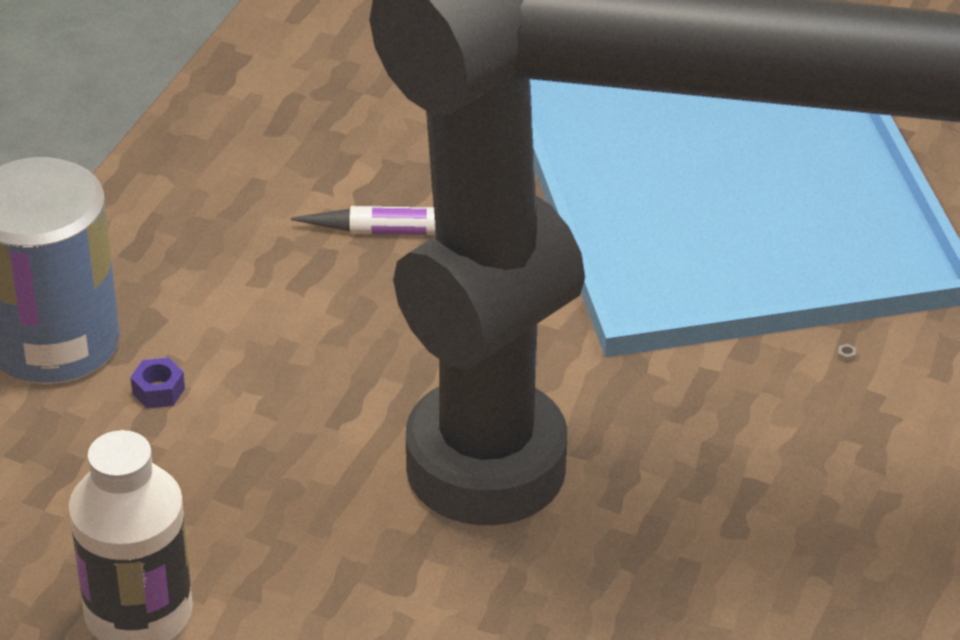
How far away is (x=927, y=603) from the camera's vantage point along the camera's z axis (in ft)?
4.28

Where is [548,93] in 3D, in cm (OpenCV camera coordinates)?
(4.4, -14.5, 161.7)

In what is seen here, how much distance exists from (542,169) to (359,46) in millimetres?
187

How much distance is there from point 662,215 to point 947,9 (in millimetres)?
300

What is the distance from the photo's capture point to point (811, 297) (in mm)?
1475

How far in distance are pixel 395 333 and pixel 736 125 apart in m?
0.28

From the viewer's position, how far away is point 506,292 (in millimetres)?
1244

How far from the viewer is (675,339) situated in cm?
144.3

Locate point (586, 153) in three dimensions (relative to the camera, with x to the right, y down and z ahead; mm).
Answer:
(66, -103, 1572)

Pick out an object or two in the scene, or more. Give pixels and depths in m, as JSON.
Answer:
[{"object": "nut", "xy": [846, 350], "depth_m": 1.444}]

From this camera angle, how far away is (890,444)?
4.563ft

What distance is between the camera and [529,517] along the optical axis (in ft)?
4.42

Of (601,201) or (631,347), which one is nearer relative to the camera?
(631,347)

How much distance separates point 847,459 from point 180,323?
388 millimetres

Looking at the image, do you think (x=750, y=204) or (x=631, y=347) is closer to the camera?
(x=631, y=347)

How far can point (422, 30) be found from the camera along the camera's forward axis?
45.38 inches

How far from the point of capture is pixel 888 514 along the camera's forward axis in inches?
53.22
